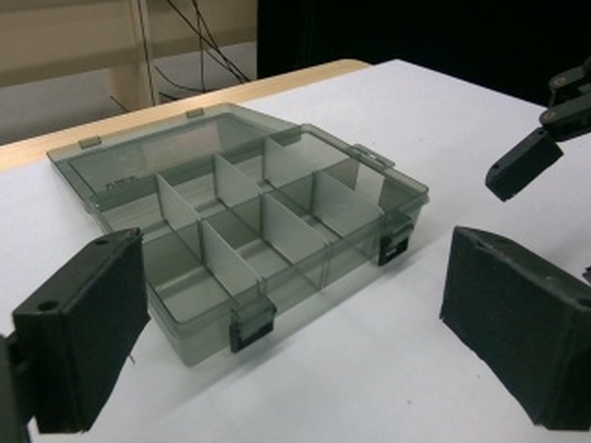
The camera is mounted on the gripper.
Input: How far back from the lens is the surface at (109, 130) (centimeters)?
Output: It's roughly 46.0 cm from the lens.
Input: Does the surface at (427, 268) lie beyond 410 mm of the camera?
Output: No.
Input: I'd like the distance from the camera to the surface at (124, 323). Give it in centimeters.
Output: Approximately 8.3 cm.
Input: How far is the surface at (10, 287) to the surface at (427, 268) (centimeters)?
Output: 27.8 cm or so.
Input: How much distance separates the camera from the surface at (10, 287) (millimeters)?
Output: Maybe 241 mm.
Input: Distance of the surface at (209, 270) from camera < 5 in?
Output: No.
